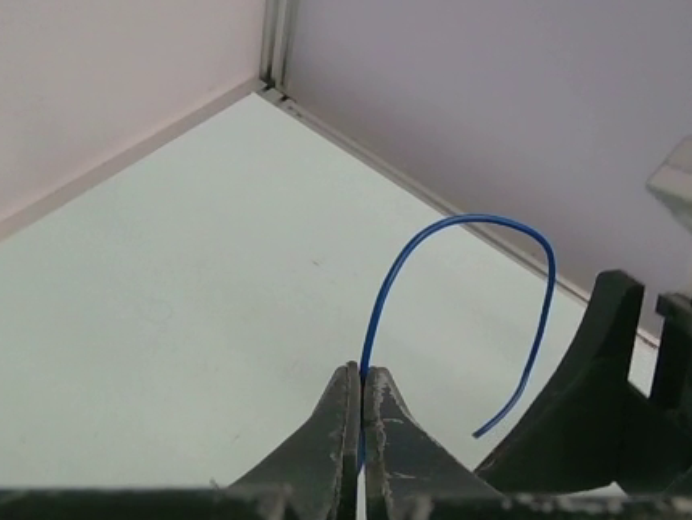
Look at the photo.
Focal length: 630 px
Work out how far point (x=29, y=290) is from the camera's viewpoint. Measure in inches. 23.6
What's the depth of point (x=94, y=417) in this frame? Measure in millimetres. 532
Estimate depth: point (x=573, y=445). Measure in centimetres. 27.1
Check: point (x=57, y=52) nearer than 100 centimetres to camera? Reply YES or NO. YES
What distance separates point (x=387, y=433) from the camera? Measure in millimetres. 99
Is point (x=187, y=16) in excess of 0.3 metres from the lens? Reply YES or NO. YES
